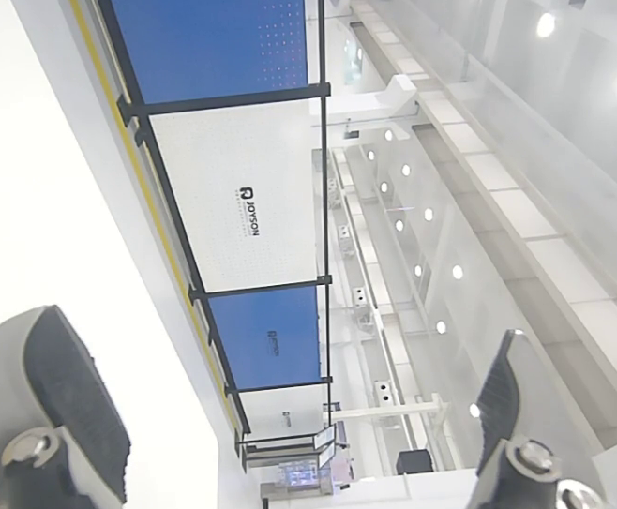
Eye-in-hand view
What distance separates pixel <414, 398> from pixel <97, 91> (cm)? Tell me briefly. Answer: A string stretched from pixel <414, 398> to pixel <97, 91> would measure 518 cm.
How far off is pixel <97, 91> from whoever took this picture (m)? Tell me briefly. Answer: Measured from the camera, pixel <97, 91> is 2.03 m away.
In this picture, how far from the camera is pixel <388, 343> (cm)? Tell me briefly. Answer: Pixel <388, 343> is at a depth of 605 cm.
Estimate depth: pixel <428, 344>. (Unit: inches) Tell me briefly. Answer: The distance between the lens and pixel <428, 344> is 236 in.
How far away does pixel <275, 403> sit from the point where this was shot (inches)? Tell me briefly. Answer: From where the picture was taken, pixel <275, 403> is about 141 in away.
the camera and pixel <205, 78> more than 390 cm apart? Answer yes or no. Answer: no
